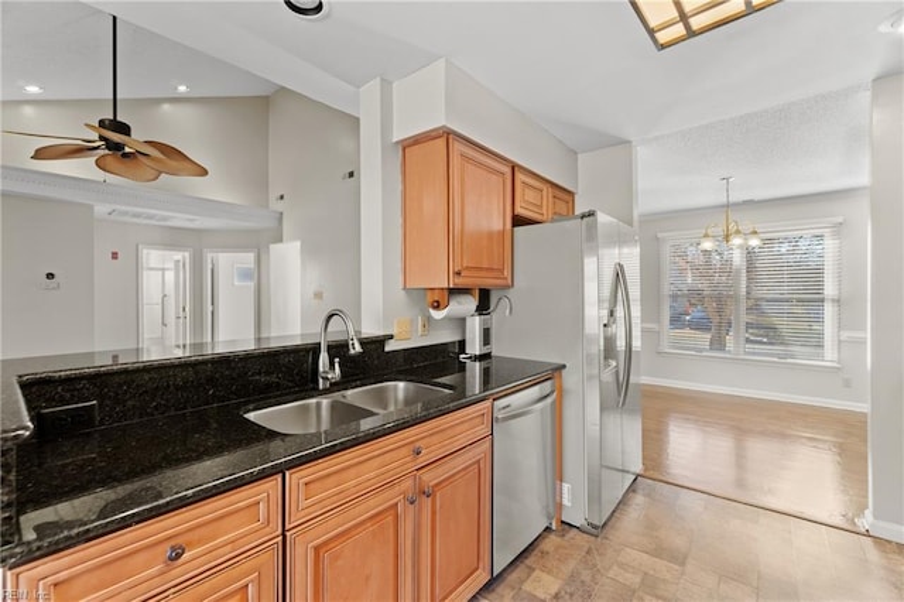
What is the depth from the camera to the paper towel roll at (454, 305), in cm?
243.8
